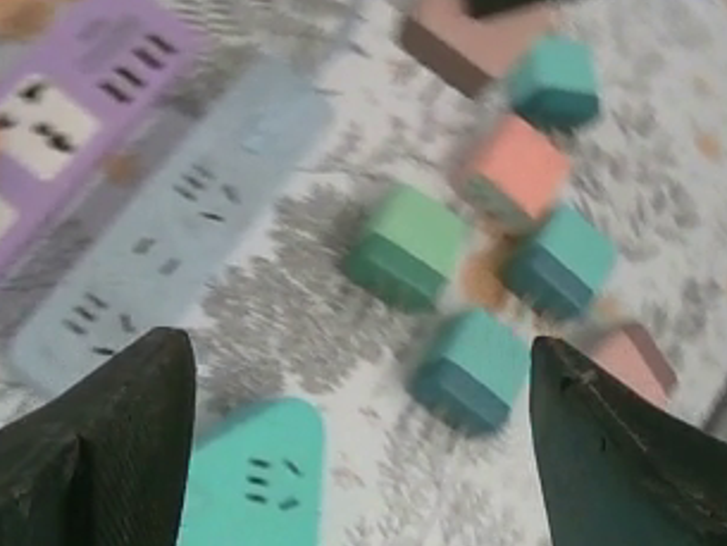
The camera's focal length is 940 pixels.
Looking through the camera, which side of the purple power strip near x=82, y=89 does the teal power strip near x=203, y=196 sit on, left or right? Right.
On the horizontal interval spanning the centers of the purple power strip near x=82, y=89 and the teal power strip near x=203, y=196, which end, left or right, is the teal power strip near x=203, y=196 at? Right.
